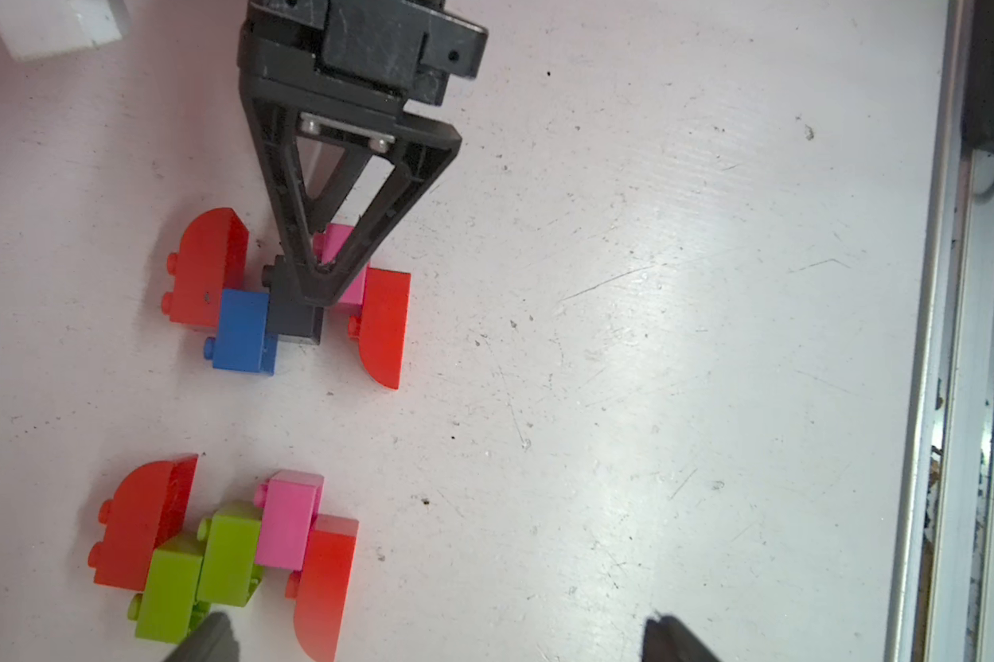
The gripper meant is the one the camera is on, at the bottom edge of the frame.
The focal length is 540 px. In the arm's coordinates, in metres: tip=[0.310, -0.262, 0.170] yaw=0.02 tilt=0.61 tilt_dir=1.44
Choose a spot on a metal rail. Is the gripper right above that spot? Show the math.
Metal rail: at (957, 368)
Spot straight below the gripper: (399, 508)
Offset right in the picture ≈ 0.303 m
Offset up in the picture ≈ 0.062 m
Picture right, in the arm's axes = (cos(yaw), sin(yaw)) = (cos(0.02), sin(0.02)) = (1.000, 0.020)
Picture up, in the arm's axes = (-sin(yaw), cos(yaw)) = (-0.020, 1.000)
Move = offset right · picture right + offset up · picture up = 0.303 · (1.000, 0.020) + 0.062 · (-0.020, 1.000) = (0.302, 0.068) m
Target = tip + move = (0.310, -0.262) + (0.302, 0.068) = (0.612, -0.194) m
Length of the move = √(0.302² + 0.068²) = 0.310 m
Lined up (within 0.02 m)? 0.310 ≥ 0.02, so no
